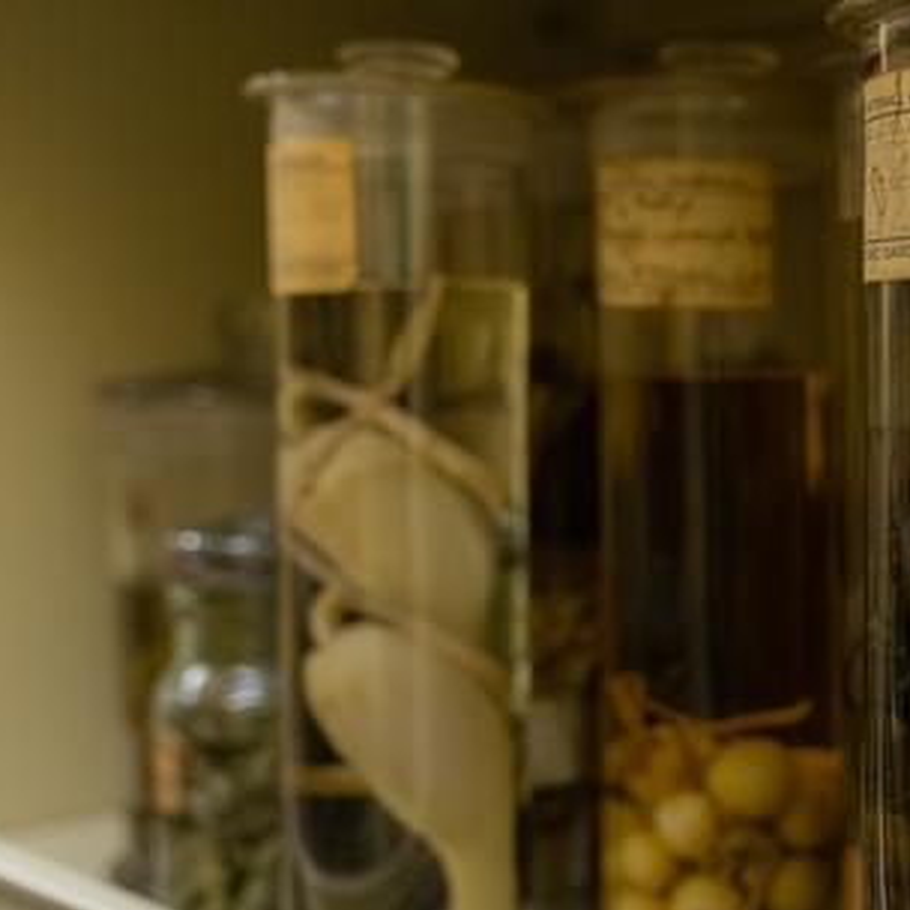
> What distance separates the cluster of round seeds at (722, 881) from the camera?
868 millimetres
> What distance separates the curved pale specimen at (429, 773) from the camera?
908 millimetres
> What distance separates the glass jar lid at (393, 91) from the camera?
896 millimetres
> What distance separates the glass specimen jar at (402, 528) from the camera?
899 millimetres
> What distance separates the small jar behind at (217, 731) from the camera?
1011 millimetres
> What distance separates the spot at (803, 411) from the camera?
881 millimetres
